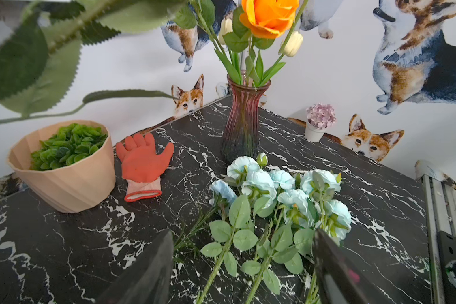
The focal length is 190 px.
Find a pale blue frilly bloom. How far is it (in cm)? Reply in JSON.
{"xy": [243, 162], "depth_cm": 44.0}
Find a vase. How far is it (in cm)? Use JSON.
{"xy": [241, 133], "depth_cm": 45.8}
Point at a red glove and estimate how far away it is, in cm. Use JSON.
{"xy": [143, 164], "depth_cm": 44.1}
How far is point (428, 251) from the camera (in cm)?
39.5
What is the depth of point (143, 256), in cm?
7.1
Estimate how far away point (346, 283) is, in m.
0.066
